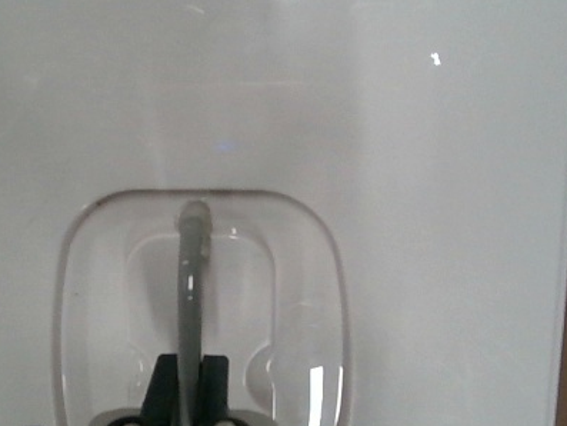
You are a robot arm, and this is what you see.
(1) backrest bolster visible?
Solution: nope
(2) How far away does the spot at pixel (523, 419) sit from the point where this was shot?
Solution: 18.4 cm
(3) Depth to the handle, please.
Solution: 16.3 cm
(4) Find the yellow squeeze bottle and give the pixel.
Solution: I can't spot any yellow squeeze bottle.
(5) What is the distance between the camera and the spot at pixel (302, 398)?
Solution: 18.1 cm
